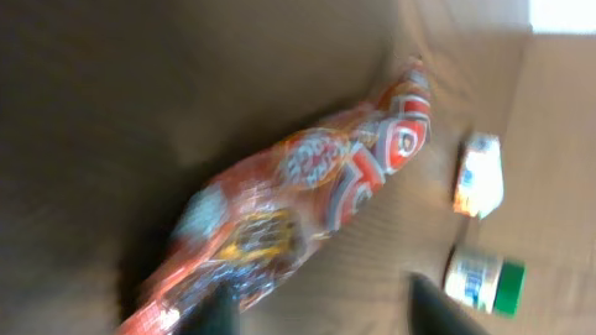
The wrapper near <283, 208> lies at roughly 12.7cm from the camera.
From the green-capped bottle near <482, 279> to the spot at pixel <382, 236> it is 26.3cm.
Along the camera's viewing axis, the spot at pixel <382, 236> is 27.5cm out.
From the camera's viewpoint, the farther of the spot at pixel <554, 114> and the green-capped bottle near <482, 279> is the spot at pixel <554, 114>.
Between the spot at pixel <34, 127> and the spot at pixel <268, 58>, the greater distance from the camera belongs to the spot at pixel <268, 58>.
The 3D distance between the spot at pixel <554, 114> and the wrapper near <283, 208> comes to 71.7cm.
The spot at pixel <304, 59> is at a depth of 15.9cm.
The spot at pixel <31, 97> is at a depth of 8.4cm.
